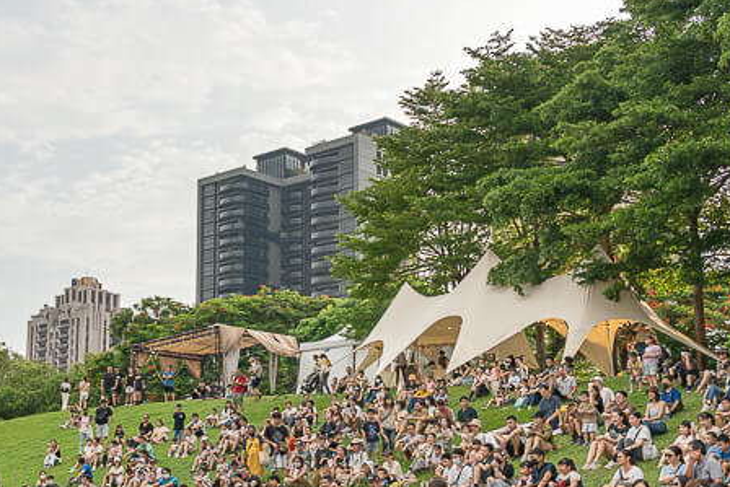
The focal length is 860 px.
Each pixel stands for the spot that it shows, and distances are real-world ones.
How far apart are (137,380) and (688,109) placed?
77.3 feet

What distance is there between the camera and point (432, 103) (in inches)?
1292

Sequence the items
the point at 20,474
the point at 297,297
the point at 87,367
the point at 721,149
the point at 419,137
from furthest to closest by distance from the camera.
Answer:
1. the point at 297,297
2. the point at 87,367
3. the point at 419,137
4. the point at 20,474
5. the point at 721,149

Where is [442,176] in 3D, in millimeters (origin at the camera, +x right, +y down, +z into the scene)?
(2483, -2214, 30907)

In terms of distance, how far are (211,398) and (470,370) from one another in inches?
442

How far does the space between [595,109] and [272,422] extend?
40.7ft

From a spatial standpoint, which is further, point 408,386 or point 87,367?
point 87,367

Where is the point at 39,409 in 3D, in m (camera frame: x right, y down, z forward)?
(-20.64, 10.57, 51.73)

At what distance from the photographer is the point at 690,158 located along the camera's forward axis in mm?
20445

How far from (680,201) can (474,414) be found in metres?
6.46

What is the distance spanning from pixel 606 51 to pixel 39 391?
40.8 m

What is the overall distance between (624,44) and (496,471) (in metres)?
15.1

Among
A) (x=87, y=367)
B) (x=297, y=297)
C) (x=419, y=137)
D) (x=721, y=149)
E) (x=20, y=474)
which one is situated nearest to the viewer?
(x=721, y=149)

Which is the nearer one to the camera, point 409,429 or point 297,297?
point 409,429

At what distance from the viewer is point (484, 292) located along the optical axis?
2742cm

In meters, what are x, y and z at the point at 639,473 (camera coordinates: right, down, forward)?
(3.87, 3.36, 13.13)

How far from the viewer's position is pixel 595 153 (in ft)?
77.5

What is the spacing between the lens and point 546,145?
93.6 ft

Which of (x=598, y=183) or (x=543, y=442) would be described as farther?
(x=598, y=183)

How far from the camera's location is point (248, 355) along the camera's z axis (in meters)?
55.2

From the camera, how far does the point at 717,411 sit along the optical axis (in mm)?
15523

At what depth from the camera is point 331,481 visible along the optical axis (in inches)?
701

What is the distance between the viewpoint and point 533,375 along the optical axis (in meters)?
26.1
